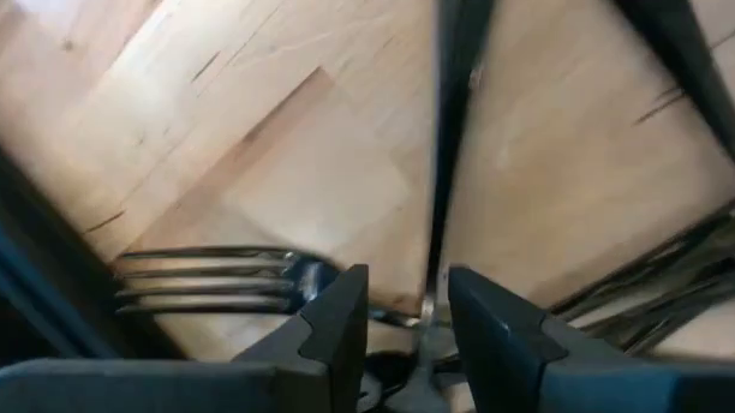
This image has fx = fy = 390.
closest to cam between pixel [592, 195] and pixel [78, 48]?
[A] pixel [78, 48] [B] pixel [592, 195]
B
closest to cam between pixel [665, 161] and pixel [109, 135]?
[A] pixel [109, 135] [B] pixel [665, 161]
B
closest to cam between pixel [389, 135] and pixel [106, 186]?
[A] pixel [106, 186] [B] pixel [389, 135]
B
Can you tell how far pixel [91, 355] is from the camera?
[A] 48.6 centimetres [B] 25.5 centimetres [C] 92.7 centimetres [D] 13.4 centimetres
D
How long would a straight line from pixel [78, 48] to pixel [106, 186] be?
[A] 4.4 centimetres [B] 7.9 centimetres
A
